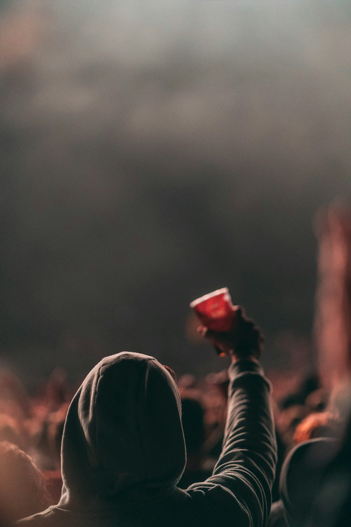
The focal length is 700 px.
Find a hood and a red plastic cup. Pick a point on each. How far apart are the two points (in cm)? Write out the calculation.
Hood: at (121, 433), depth ≈ 130.2 cm
Red plastic cup: at (214, 310), depth ≈ 168.7 cm
Offset in the image plane ≈ 28.2 cm
Depth offset = 168.7 - 130.2 = 38.5 cm
Distance = √(offset in the image plane² + depth offset²) = √(28.2² + 38.5²) = 47.7 cm
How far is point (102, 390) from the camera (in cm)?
132.0
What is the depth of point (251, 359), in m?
1.580
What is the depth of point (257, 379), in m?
1.519
